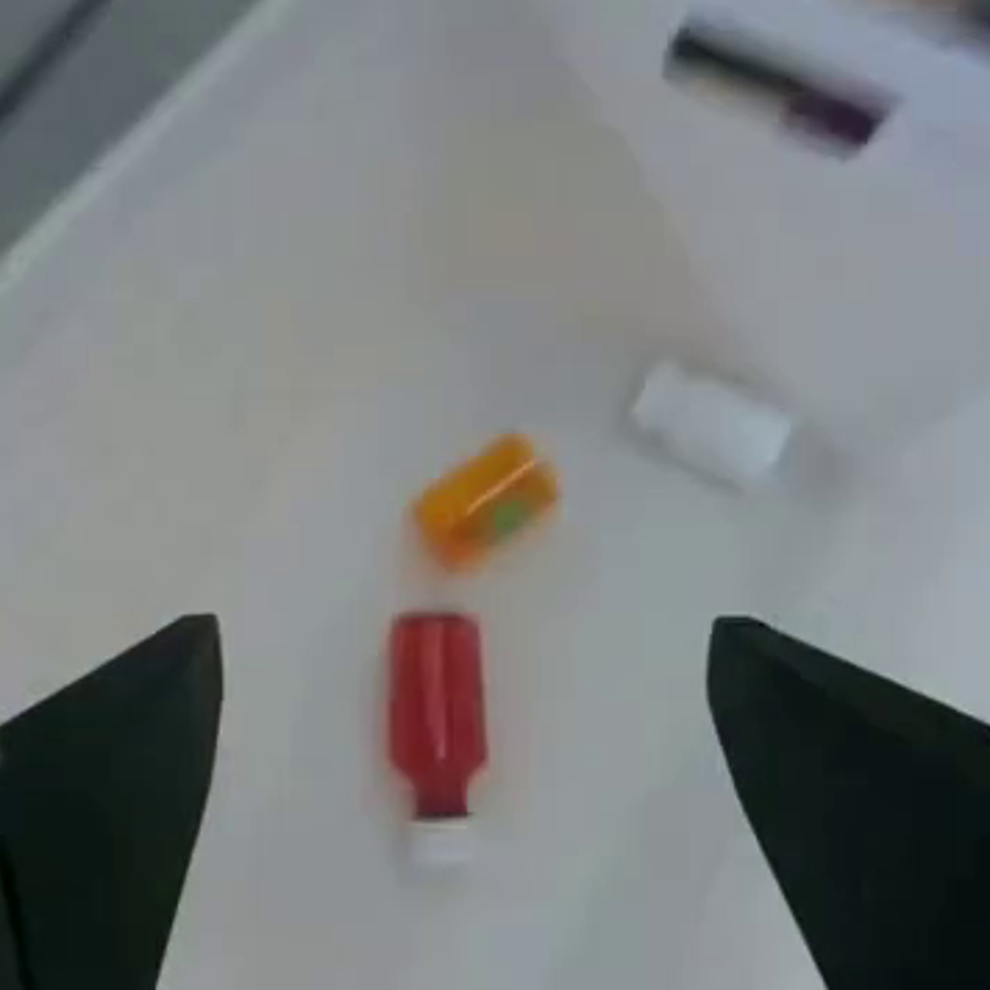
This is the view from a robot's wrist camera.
Input: I wonder which is closer to the gripper fingertips, the orange bottle located at (482, 496) or the roll.
Output: orange bottle
Input: In the camera on the hand, the red bottle located at (432, 716) is how much up or down from the gripper center line in cm? Digits only. Count up as positive.
Output: -17.1
Input: how far do I still have to push forward to be even with the red bottle located at (432, 716)
Measure in cm. Digits only.
Output: 24.6
